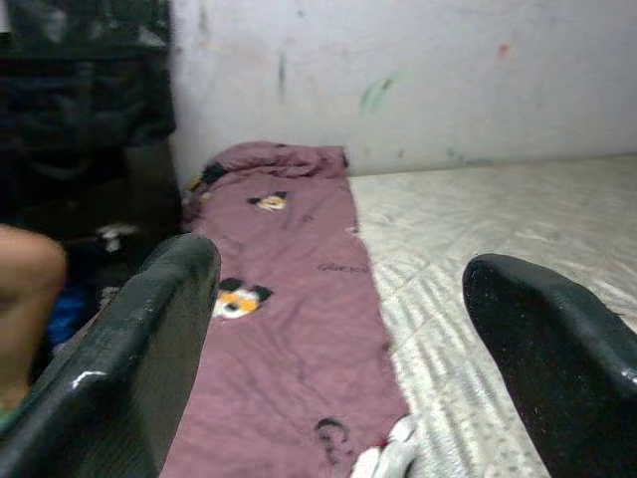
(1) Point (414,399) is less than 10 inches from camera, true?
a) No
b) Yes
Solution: a
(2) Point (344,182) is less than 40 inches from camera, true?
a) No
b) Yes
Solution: a
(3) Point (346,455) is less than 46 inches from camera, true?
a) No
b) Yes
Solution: b
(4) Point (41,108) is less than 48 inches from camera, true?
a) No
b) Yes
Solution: b
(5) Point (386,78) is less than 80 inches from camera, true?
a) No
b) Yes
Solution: b
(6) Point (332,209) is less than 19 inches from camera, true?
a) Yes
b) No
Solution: b
